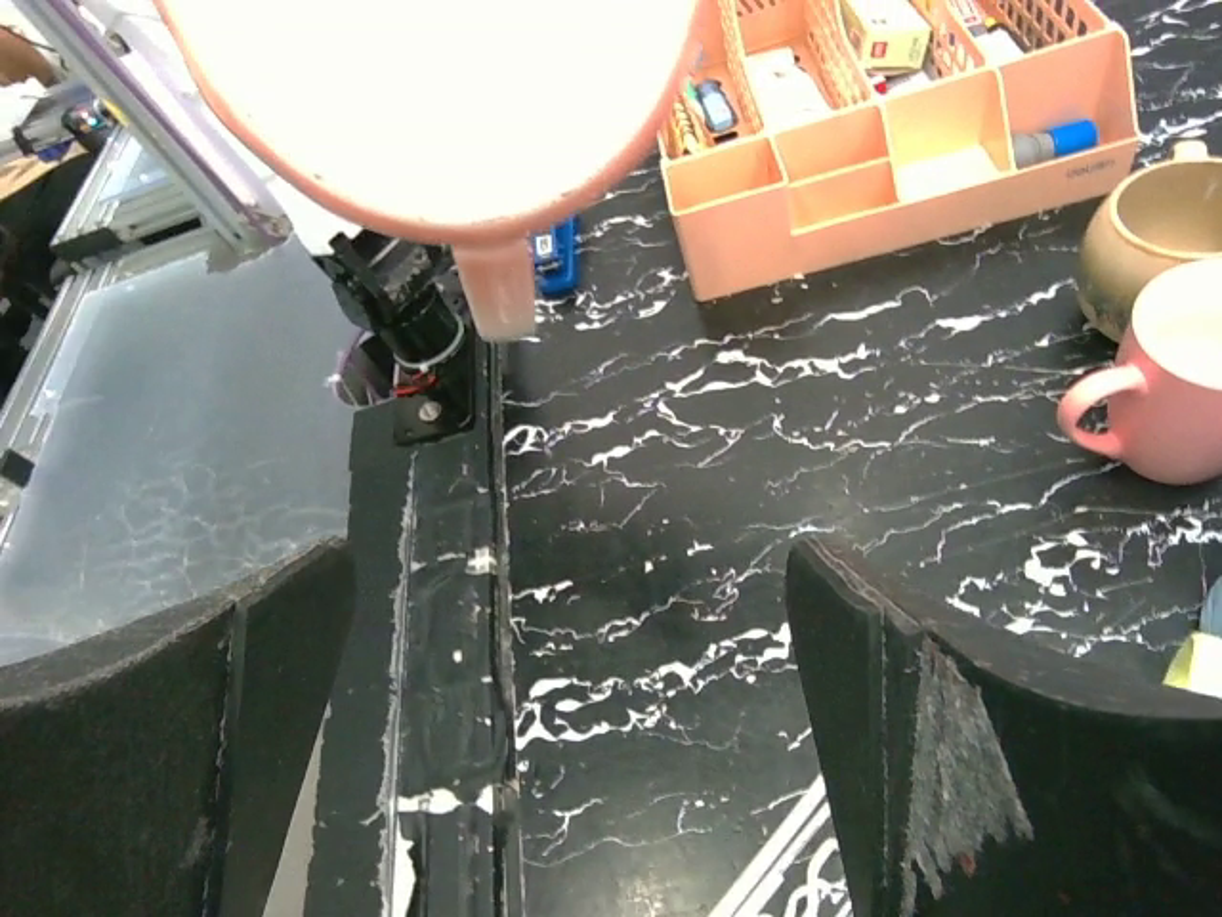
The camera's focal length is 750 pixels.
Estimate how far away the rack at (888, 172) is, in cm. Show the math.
Real size ≈ 32.5 cm
Edge pixels: (662, 162), (1127, 46)
Size in the image = √((1127 - 662)² + (162 - 46)²) = 479 px
Depth = focal length × real size / size in the image = 750 × 32.5 / 479 = 50.9 cm
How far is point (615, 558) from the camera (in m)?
0.497
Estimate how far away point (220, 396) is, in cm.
72.5
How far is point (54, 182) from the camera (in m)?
1.262
